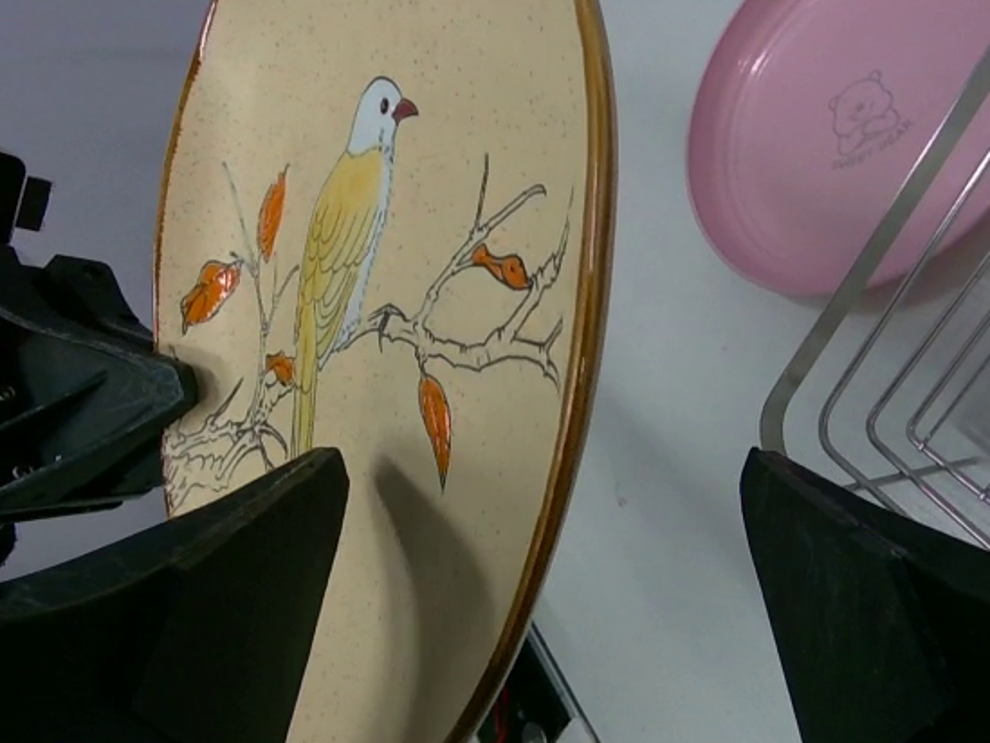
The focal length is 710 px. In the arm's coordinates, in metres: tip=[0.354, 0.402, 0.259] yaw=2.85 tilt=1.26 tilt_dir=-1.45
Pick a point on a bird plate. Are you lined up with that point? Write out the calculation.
Bird plate: at (388, 210)
Going straight down, the gripper lands at: (540, 460)
Gap right in the picture ≈ -0.009 m
Gap up in the picture ≈ 0.052 m
Picture right, in the arm's axes = (cos(yaw), sin(yaw)) = (cos(2.85), sin(2.85)) = (-0.958, 0.287)
Picture up, in the arm's axes = (-sin(yaw), cos(yaw)) = (-0.287, -0.958)
Move = gap right * picture right + gap up * picture up = -0.009 * (-0.958, 0.287) + 0.052 * (-0.287, -0.958) = (-0.006, -0.052) m
New position = tip + move = (0.354, 0.402) + (-0.006, -0.052) = (0.348, 0.350) m
Distance to move = sqrt((-0.006)^2 + (-0.052)^2) = 0.052 m
Lined up (within 0.02 m)? 0.052 >= 0.02, so no
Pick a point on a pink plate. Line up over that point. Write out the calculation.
Pink plate: at (844, 58)
Going straight down, the gripper lands at: (540, 460)
Gap right in the picture ≈ -0.050 m (measured parallel to the ground, though from here the point appears right of the landing spot)
Gap up in the picture ≈ 0.224 m
Picture right, in the arm's axes = (cos(yaw), sin(yaw)) = (cos(2.85), sin(2.85)) = (-0.958, 0.287)
Picture up, in the arm's axes = (-sin(yaw), cos(yaw)) = (-0.287, -0.958)
Move = gap right * picture right + gap up * picture up = -0.050 * (-0.958, 0.287) + 0.224 * (-0.287, -0.958) = (-0.016, -0.229) m
New position = tip + move = (0.354, 0.402) + (-0.016, -0.229) = (0.338, 0.173) m
Distance to move = sqrt((-0.016)^2 + (-0.229)^2) = 0.230 m
Lined up already (within 0.02 m)? 0.230 >= 0.02, so no
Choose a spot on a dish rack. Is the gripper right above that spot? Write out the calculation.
Dish rack: at (965, 383)
Going straight down, the gripper lands at: (540, 460)
Gap right in the picture ≈ -0.014 m (measured parallel to the ground, though from here the point appears right of the landing spot)
Gap up in the picture ≈ 0.045 m
Picture right, in the arm's axes = (cos(yaw), sin(yaw)) = (cos(2.85), sin(2.85)) = (-0.958, 0.287)
Picture up, in the arm's axes = (-sin(yaw), cos(yaw)) = (-0.287, -0.958)
Move = gap right * picture right + gap up * picture up = -0.014 * (-0.958, 0.287) + 0.045 * (-0.287, -0.958) = (0.000, -0.047) m
New position = tip + move = (0.354, 0.402) + (0.000, -0.047) = (0.354, 0.355) m
Distance to move = sqrt(0.000^2 + (-0.047)^2) = 0.047 m
Lined up (within 0.02 m)? 0.047 >= 0.02, so no
